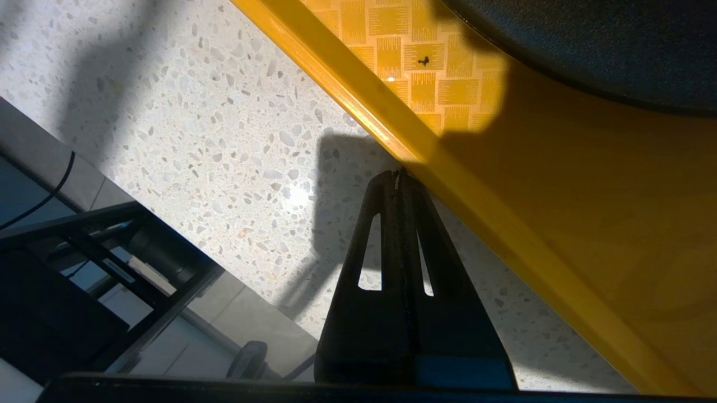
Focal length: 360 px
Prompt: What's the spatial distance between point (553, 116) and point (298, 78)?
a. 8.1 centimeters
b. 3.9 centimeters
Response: a.

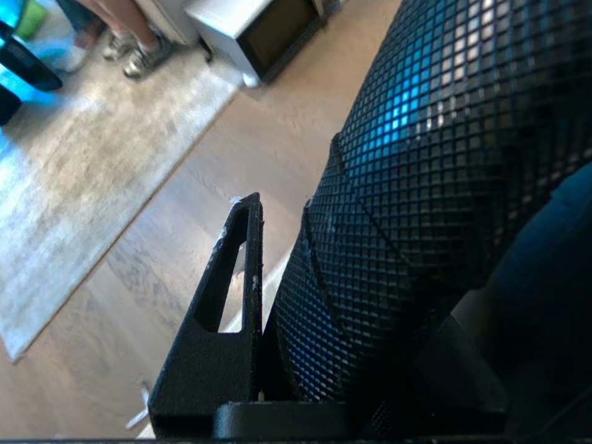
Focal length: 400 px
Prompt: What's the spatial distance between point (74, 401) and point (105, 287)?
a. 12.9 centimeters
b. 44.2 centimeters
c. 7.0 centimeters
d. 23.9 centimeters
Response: b.

